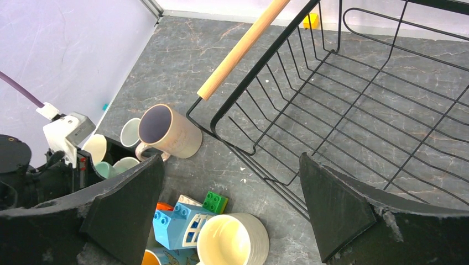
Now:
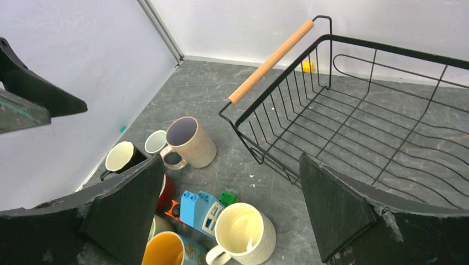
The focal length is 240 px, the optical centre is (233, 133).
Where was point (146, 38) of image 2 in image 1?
out of view
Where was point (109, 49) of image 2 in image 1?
[66, 14]
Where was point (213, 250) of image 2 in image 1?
out of view
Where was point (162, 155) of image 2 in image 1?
[138, 152]
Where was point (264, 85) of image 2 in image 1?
[257, 50]
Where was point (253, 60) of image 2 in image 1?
[244, 12]
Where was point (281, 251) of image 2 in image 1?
[274, 259]
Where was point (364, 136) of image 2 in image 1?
[380, 120]
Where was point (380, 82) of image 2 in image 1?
[406, 41]
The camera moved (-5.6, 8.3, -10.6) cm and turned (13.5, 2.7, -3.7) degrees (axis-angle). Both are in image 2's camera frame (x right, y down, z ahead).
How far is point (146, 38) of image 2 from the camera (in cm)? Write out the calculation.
Same point in image 1: out of view, so can't triangulate
Depth ≈ 88.1 cm
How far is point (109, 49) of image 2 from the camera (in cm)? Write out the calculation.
Same point in image 1: (66, 14)
Lens distortion: small
With the camera's turn undone = (66, 14) rotated by (-13.5, -2.7, 3.7) degrees = (70, 66)
Disparity in x = 70 − 109 = -39 px
Pixels from centre = 70 − 233 = -163 px
Depth = (focal length × move right − pixels from centre × move ahead) ÷ disparity = (240 × (-5.6) − (-163) × (-10.6)) ÷ (-39) = (-1344 − 1727.8) ÷ (-39) = -3071.8 ÷ (-39) = 78.8 cm
